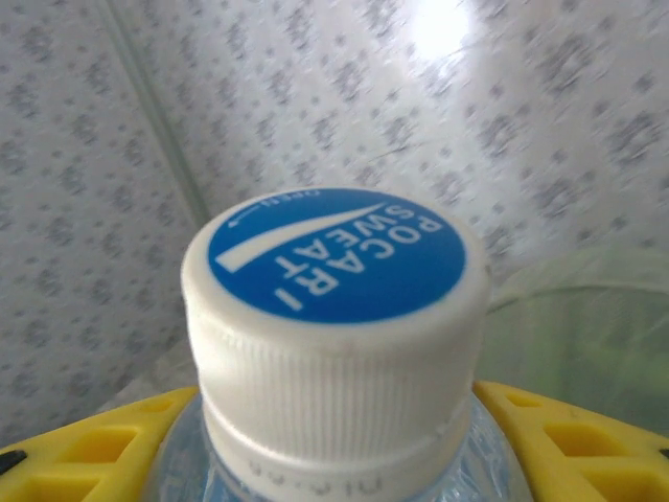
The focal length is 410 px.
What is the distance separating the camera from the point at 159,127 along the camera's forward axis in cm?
75.1

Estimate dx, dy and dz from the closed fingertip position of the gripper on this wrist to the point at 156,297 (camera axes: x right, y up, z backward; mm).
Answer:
(-365, -58, -731)

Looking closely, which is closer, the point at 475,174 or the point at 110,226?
the point at 475,174

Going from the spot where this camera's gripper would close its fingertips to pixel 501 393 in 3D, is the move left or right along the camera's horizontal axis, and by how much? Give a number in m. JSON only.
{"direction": "right", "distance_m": 0.033}

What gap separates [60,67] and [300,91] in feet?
1.297

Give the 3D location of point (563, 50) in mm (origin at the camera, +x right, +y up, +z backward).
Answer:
(193, 170, -342)

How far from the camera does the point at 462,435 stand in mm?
72

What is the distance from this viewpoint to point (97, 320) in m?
0.740

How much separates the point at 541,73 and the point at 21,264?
74.9cm

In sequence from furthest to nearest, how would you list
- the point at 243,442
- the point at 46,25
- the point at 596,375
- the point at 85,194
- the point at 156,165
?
the point at 156,165, the point at 85,194, the point at 46,25, the point at 596,375, the point at 243,442

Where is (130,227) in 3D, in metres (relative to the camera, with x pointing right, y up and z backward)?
(-0.383, 0.045, -0.756)

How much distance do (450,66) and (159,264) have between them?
0.656 meters

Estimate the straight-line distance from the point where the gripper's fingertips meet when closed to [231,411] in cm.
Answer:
3.8

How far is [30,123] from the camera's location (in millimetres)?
608

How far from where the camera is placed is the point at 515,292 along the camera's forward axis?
329 mm

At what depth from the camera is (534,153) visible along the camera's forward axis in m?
0.402

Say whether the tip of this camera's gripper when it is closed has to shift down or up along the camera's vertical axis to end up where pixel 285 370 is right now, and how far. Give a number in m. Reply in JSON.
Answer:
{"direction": "up", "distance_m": 0.020}

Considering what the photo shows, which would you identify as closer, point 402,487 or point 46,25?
point 402,487

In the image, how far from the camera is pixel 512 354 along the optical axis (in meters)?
0.347

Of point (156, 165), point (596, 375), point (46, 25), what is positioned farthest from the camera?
point (156, 165)

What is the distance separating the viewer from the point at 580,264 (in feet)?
1.057

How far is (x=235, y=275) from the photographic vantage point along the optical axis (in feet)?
0.199

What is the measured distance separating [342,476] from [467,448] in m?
0.028

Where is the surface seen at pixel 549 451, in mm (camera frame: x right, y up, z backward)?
(33, -31, -62)

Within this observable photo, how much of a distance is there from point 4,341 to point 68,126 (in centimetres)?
35.4
